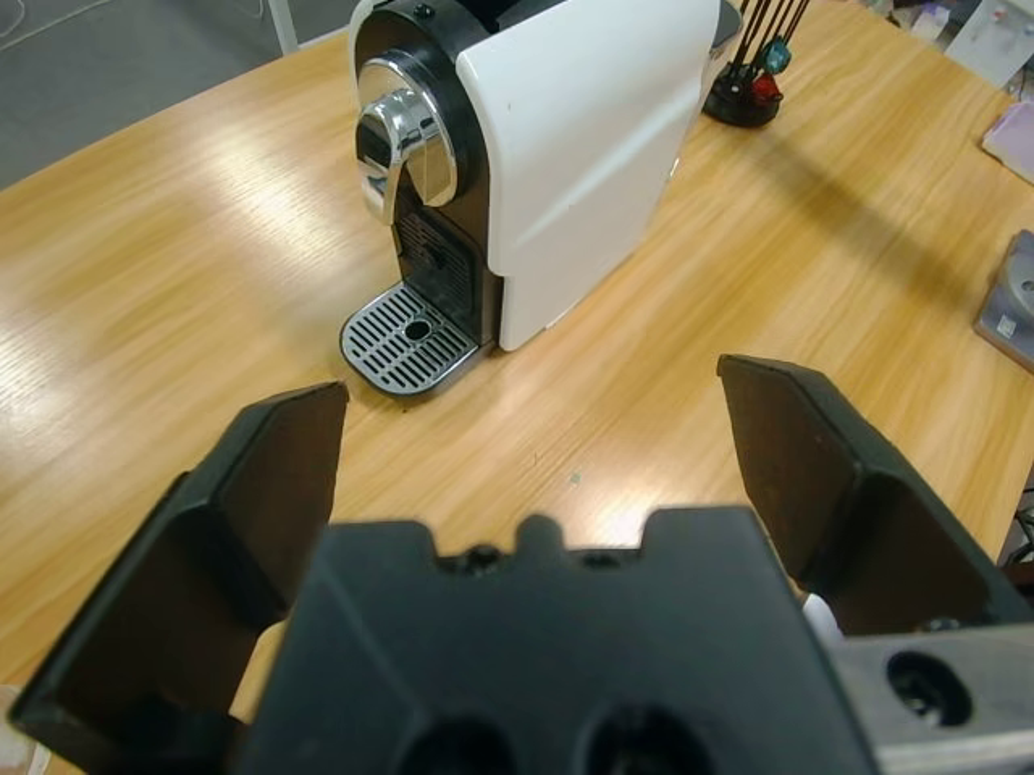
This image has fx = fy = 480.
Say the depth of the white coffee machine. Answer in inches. 8.4 in
